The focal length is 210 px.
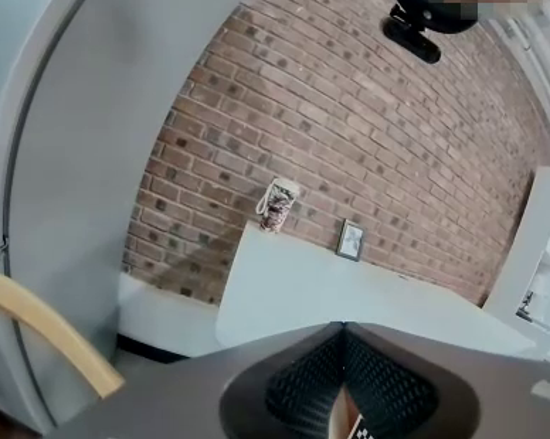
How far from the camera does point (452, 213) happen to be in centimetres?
87.9

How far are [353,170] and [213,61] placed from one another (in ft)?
2.142

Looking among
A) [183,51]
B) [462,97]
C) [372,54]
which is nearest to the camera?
[183,51]

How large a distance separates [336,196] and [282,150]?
0.268 m

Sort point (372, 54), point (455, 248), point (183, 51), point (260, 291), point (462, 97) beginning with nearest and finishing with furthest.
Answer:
point (260, 291) → point (183, 51) → point (372, 54) → point (462, 97) → point (455, 248)

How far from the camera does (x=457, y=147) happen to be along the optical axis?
0.800 meters

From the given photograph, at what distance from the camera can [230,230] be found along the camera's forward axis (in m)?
0.806

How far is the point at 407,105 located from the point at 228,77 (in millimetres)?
723

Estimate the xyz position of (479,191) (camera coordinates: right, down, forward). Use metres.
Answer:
(1.153, -0.172, 0.868)

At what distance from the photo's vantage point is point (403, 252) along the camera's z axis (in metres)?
0.897

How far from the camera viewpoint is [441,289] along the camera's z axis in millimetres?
891

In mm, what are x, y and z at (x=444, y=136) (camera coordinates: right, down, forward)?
(786, -418, 783)

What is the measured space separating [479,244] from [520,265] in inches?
16.05

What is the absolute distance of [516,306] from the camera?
30.47 inches

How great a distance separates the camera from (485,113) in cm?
76.5

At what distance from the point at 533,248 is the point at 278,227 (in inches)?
66.16

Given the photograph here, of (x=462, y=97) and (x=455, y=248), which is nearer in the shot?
(x=462, y=97)

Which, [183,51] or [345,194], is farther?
[345,194]

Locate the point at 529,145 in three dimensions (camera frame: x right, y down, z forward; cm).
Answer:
(181.7, -59.7, 83.0)

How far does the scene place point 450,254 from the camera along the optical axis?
36.78 inches

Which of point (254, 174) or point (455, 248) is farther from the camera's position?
point (455, 248)

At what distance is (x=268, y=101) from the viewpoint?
71.6cm

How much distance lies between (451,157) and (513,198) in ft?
2.649
